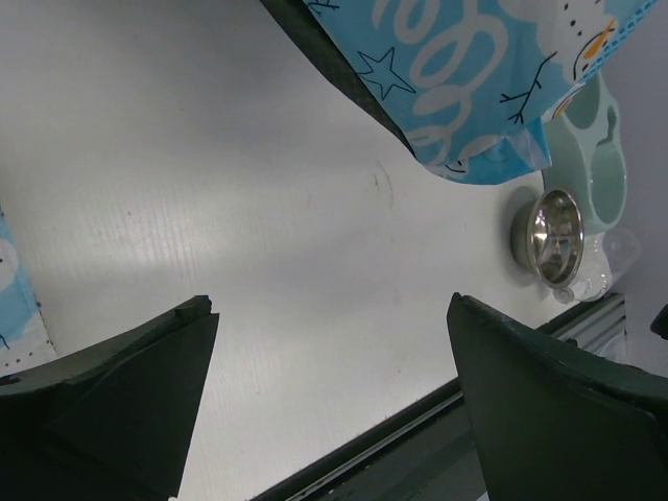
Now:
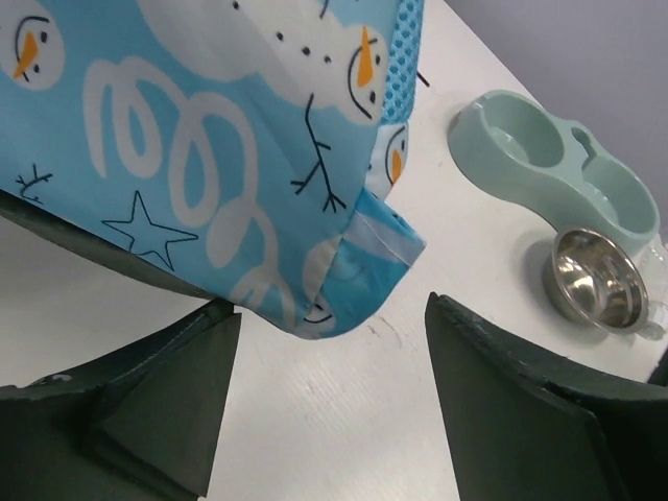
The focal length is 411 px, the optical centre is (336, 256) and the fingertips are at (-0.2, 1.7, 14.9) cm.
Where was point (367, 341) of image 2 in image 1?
[367, 188]
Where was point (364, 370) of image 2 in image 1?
[354, 210]
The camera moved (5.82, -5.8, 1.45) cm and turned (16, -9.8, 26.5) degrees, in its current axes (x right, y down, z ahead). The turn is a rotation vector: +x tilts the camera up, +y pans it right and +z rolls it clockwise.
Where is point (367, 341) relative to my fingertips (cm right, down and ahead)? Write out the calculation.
In image 1: (367, 188)
Lens distortion: small
With the camera's turn undone = (367, 188) rotated by (-16, 9.8, -26.5) degrees = (428, 276)
Shift in y = 276 − 341 = -65 px
Pixels from centre = 276 − 256 = 20 px
Depth = (focal length × move down − pixels from centre × move ahead) ÷ shift = (411 × (-5.8) − 20 × 1.45) ÷ (-65) = (-2383.8 − 29) ÷ (-65) = -2412.8 ÷ (-65) = 37.1 cm
Right of the camera = (x − centre x) × depth ÷ focal length = (367 − 336) × 37.1 ÷ 411 = 2.8 cm
Down from the camera = (y − centre y) × depth ÷ focal length = (341 − 256) × 37.1 ÷ 411 = 7.7 cm
From the fingertips = (right, down, depth) − fingertips = (2.8, 7.7, 37.1) − (-0.2, 1.7, 14.9) = (3.0, 6.0, 22.2) cm
Between the fingers? no
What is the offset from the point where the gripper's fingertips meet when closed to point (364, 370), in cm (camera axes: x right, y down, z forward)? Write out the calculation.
In image 1: (354, 210)
Lens distortion: small
With the camera's turn undone = (354, 210) rotated by (-16, 9.8, -26.5) degrees = (427, 302)
Shift in y = 302 − 370 = -68 px
Pixels from centre = 302 − 256 = 46 px
Depth = (focal length × move down − pixels from centre × move ahead) ÷ shift = (411 × (-5.8) − 46 × 1.45) ÷ (-68) = (-2383.8 − 66.7) ÷ (-68) = -2450.5 ÷ (-68) = 36.0 cm
Right of the camera = (x − centre x) × depth ÷ focal length = (364 − 336) × 36.0 ÷ 411 = 2.5 cm
Down from the camera = (y − centre y) × depth ÷ focal length = (370 − 256) × 36.0 ÷ 411 = 10.0 cm
From the fingertips = (right, down, depth) − fingertips = (2.5, 10.0, 36.0) − (-0.2, 1.7, 14.9) = (2.7, 8.3, 21.1) cm
Between the fingers? no
